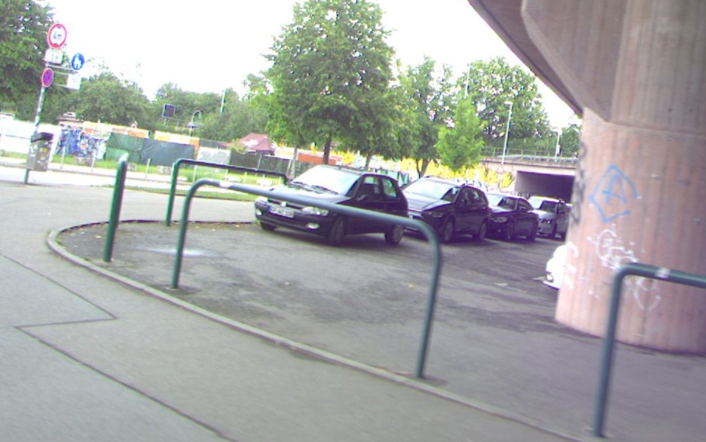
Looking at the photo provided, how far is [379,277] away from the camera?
10318 millimetres

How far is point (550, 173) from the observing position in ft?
241

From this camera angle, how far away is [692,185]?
7933 mm

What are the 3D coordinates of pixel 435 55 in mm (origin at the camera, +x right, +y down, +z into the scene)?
(7807, -15050, 69363)

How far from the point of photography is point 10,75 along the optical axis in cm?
3899

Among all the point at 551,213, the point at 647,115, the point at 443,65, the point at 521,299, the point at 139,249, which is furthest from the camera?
the point at 443,65

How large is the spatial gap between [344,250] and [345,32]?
17.3m

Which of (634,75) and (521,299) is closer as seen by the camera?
(634,75)

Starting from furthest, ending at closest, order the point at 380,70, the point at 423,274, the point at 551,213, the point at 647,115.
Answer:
the point at 380,70 → the point at 551,213 → the point at 423,274 → the point at 647,115

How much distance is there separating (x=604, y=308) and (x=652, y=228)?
1.04 m

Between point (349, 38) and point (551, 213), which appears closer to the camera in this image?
point (551, 213)

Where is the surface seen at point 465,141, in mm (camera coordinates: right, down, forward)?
(6459, -4388, 42146)

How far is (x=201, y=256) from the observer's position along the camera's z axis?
31.6 ft

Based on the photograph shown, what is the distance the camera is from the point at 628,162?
8.20 m

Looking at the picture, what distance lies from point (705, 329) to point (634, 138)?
7.47 feet

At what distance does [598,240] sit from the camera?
8416 millimetres

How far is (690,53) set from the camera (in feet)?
25.7

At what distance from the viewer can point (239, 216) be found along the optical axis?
16.0 metres

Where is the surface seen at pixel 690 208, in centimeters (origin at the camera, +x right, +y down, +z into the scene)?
(382, -12, 796)

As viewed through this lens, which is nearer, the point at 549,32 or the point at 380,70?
the point at 549,32

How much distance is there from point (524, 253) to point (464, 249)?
2.28 m

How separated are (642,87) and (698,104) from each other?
0.66 metres

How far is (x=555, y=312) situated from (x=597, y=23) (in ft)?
12.9
